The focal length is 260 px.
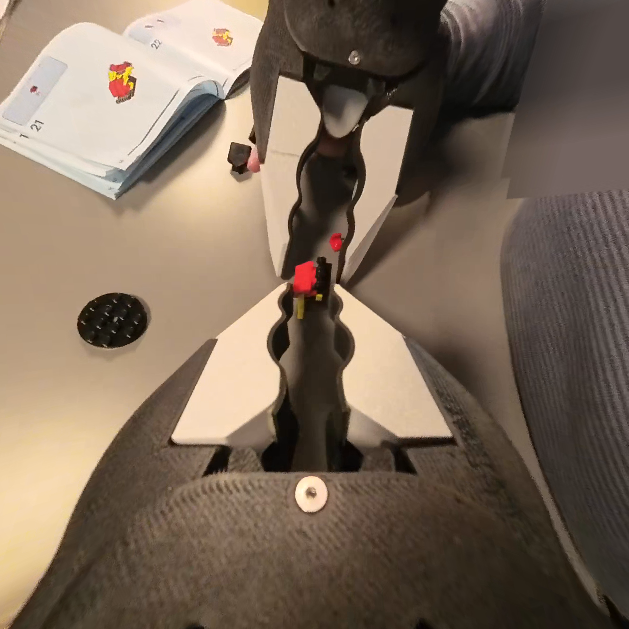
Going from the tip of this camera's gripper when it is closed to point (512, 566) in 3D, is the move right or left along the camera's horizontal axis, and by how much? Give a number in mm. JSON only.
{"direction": "right", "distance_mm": 31}

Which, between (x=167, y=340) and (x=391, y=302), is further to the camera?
(x=391, y=302)

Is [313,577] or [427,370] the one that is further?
[427,370]

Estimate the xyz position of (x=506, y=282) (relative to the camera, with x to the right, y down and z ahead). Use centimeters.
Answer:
(15.4, -2.6, 21.1)

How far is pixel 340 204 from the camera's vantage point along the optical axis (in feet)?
0.70

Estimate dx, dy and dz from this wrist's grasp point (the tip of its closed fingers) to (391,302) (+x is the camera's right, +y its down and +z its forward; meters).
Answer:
(0.055, 0.006, 0.036)

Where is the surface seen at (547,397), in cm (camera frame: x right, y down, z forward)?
(14.0, 5.0, 15.8)

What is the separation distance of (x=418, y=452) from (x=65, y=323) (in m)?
0.18

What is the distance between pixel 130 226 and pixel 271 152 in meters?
0.10

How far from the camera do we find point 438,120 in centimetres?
28.1

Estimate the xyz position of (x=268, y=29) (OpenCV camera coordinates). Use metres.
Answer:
(-0.022, -0.136, 0.126)

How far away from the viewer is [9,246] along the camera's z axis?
0.497 ft

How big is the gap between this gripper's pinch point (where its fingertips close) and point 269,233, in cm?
4.4

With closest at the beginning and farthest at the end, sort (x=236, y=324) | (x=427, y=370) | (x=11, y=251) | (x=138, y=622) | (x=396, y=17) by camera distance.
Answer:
1. (x=138, y=622)
2. (x=427, y=370)
3. (x=236, y=324)
4. (x=396, y=17)
5. (x=11, y=251)

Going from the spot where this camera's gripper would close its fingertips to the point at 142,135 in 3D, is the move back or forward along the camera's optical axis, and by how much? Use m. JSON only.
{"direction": "forward", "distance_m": 0.027}

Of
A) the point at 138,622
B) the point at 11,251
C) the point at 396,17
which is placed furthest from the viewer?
the point at 11,251

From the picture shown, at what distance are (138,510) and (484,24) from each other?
0.36 m

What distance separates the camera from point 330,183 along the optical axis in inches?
8.61

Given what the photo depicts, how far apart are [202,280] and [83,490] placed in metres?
0.12

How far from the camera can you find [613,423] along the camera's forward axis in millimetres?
126

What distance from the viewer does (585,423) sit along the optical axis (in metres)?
0.14

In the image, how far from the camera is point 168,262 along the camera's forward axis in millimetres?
167

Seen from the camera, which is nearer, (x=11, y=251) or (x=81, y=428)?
(x=81, y=428)

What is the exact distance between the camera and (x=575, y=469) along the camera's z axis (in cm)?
13.9

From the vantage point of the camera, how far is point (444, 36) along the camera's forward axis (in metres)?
0.13

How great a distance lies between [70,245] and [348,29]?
0.624 feet

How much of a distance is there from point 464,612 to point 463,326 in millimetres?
181
